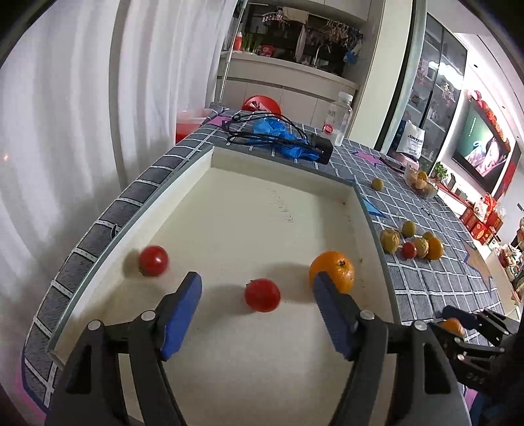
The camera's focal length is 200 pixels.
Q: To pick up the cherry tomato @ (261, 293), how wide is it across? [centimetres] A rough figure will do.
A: About 2 centimetres, judging by the image.
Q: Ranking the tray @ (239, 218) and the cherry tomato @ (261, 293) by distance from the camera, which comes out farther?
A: The tray is further.
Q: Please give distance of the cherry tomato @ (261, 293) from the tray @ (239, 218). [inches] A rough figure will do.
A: The distance is about 4 inches.
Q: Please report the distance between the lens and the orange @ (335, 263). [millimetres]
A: Roughly 139 millimetres from the viewpoint.
